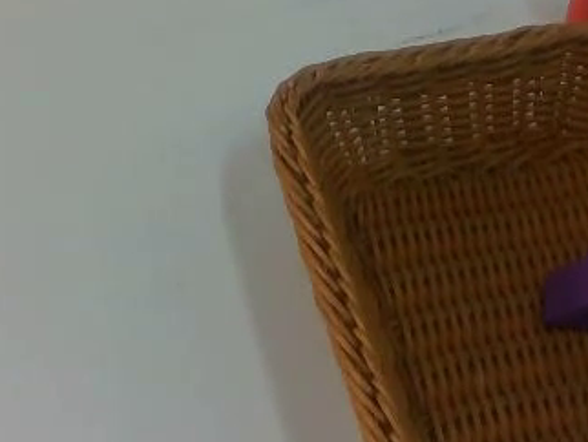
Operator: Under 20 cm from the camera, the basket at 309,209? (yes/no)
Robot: no
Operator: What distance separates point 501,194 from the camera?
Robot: 55.1 cm
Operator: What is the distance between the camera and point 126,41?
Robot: 64.5 cm
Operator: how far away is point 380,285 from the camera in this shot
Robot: 51.1 cm
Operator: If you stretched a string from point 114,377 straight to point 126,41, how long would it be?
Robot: 23.6 cm
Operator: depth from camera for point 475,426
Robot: 46.0 cm
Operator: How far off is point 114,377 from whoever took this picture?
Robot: 48.2 cm
